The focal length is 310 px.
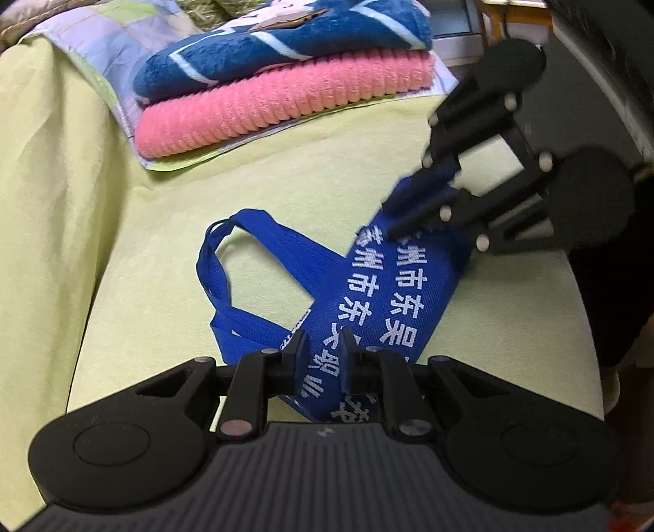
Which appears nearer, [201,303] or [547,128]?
[547,128]

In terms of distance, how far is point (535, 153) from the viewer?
104 millimetres

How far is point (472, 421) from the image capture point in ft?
0.197

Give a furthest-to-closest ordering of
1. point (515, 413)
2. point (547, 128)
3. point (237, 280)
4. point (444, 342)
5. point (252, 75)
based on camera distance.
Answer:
point (252, 75) > point (237, 280) > point (444, 342) > point (547, 128) > point (515, 413)

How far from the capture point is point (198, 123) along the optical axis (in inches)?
16.03

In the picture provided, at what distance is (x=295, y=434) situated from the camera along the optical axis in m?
0.061

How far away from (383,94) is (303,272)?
31.4 centimetres

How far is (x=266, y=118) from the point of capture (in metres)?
0.416

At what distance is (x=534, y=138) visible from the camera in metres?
0.102

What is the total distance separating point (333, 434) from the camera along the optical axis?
6.1 cm

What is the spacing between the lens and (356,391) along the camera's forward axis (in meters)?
0.102

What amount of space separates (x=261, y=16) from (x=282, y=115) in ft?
0.822

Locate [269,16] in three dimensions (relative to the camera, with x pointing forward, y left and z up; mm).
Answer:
(398, 108, 455)

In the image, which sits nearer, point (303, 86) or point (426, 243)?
point (426, 243)

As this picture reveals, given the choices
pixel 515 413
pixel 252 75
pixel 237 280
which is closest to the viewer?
pixel 515 413

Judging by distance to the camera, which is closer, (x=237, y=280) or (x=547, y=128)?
(x=547, y=128)

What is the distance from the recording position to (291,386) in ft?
0.325

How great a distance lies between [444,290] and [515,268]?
0.231ft

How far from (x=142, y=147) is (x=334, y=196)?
1.212ft

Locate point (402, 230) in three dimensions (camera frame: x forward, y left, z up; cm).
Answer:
(20.4, -4.9, 2.8)

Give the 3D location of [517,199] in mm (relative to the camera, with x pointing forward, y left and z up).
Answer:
(127, -91, 36)

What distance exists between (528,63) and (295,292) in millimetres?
229

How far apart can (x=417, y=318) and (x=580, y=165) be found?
13.0 cm
